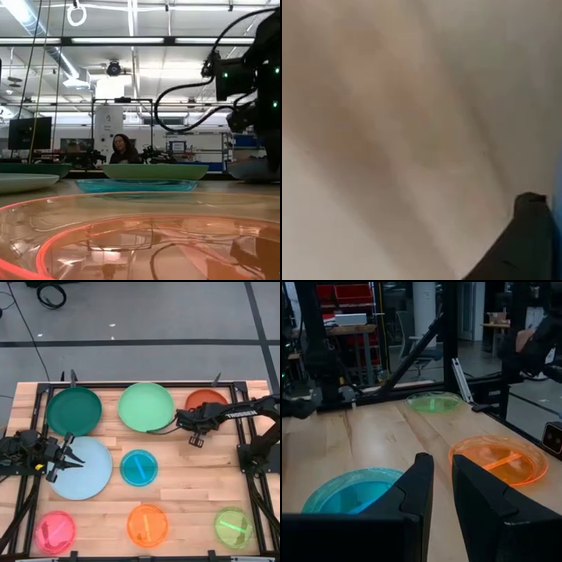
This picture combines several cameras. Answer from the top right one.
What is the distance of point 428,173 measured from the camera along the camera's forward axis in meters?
0.136

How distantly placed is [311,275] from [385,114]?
5.1 centimetres

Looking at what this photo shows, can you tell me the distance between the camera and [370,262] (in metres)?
0.141

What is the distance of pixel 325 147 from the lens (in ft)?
0.420

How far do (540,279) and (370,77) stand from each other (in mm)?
78

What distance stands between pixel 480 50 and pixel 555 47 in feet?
0.081

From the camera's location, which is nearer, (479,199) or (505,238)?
(505,238)

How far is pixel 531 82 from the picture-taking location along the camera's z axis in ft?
0.440

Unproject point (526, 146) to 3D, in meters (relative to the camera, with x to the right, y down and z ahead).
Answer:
(0.034, 0.002, 0.141)

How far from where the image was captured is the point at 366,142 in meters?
0.130

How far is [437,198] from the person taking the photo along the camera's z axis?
13.9 centimetres

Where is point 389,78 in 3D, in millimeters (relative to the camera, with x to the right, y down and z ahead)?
(-8, -16, 126)

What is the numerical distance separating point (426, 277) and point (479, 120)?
0.054 meters

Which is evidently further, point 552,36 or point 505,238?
point 552,36

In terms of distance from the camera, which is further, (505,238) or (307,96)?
(307,96)

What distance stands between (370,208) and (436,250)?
0.026m

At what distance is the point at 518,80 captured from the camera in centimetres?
13.3

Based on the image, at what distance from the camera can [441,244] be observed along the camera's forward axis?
0.474 ft

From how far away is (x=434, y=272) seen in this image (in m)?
0.147

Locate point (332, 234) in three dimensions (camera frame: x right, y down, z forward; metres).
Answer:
(-0.024, 0.027, 0.136)

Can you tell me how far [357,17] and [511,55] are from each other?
0.144 ft
